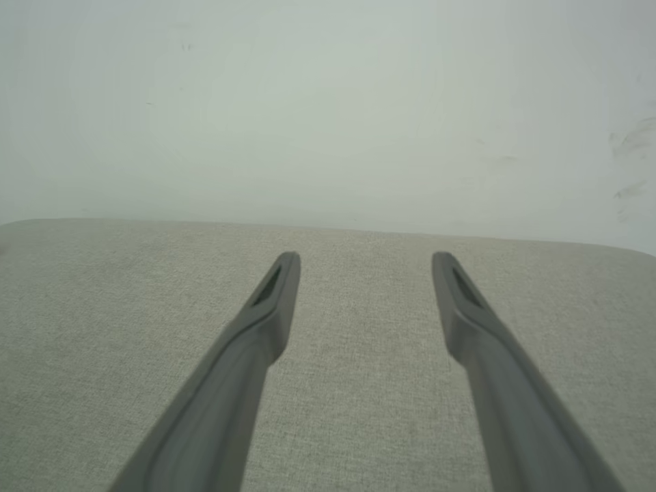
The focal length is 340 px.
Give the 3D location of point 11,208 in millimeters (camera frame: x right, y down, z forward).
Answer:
(-775, -93, 865)

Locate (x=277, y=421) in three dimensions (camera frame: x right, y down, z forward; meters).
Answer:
(-0.035, 0.123, 0.238)

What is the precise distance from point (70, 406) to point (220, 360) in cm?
27.7

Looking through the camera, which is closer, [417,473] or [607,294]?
[417,473]

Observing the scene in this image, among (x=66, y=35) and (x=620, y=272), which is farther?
(x=66, y=35)

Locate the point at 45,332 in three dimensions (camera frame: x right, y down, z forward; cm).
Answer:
(-27.0, 8.3, 33.8)

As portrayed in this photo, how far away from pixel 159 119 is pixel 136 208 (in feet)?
0.732

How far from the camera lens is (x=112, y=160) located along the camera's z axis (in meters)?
0.719

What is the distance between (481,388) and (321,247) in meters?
0.375

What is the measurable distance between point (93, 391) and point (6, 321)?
16.9cm

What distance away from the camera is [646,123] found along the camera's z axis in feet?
1.483

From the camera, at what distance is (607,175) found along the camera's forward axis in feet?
1.647

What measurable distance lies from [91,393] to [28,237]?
0.405m

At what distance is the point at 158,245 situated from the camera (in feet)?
1.574

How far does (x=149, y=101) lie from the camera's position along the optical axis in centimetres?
63.4

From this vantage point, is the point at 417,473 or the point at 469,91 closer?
the point at 417,473

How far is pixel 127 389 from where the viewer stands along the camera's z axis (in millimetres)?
273

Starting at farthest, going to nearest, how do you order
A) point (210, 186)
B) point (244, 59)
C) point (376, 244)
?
point (210, 186), point (244, 59), point (376, 244)

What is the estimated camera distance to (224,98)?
59.8 cm

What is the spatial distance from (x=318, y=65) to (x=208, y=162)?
285 millimetres

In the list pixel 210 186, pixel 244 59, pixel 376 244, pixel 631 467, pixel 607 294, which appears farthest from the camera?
pixel 210 186

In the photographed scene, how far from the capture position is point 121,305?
0.364 m

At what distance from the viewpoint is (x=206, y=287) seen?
0.378 meters
